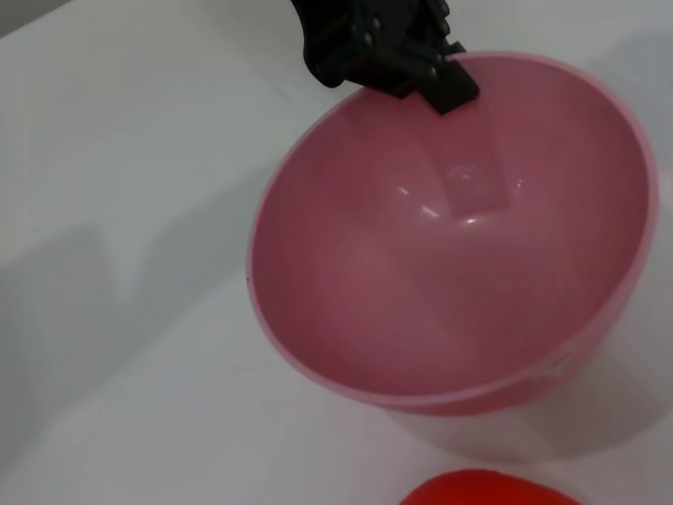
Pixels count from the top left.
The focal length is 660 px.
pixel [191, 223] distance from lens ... 15 inches.
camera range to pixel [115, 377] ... 13 inches.
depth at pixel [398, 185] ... 12 inches.
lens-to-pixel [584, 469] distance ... 10 inches.
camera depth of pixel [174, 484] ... 11 inches.
